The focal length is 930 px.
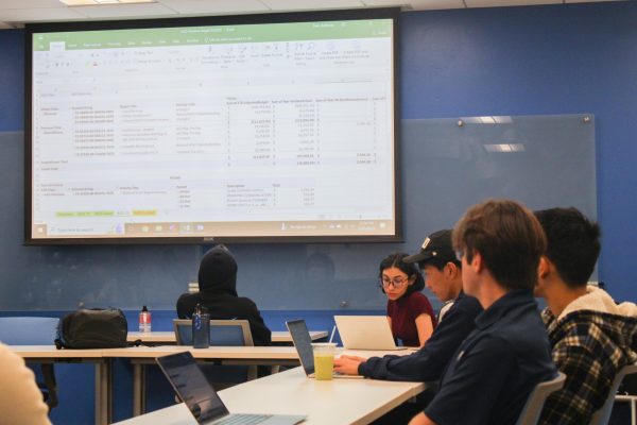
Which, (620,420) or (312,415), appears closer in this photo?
(312,415)

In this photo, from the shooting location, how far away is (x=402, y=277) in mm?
4977

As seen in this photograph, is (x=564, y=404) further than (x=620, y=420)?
No

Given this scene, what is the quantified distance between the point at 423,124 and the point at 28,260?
318cm

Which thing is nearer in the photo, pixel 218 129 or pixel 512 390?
pixel 512 390

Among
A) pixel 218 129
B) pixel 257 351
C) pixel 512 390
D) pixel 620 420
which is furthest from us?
pixel 218 129

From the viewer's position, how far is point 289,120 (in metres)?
6.74

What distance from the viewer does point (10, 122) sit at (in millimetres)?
7246

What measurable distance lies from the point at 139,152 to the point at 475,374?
515 cm

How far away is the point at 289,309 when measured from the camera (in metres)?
6.82

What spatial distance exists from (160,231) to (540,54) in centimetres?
302

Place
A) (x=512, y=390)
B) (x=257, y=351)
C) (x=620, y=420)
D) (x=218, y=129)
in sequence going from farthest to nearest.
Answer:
1. (x=218, y=129)
2. (x=620, y=420)
3. (x=257, y=351)
4. (x=512, y=390)

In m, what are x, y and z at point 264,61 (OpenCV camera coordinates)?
(-0.39, -1.10, 6.79)

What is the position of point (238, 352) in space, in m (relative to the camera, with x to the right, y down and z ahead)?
(-0.38, 0.67, 4.47)

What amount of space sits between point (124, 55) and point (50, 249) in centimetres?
158

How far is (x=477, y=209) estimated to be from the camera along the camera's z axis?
2.30 metres

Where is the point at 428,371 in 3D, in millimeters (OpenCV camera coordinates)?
(364, 526, 3088)

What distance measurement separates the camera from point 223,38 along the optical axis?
685 cm

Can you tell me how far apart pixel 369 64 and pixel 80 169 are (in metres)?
2.30

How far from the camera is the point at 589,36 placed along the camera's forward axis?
6.55 meters

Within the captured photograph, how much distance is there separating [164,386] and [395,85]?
8.56 ft

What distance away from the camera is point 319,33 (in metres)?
6.73

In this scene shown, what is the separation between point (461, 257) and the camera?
2.34 metres
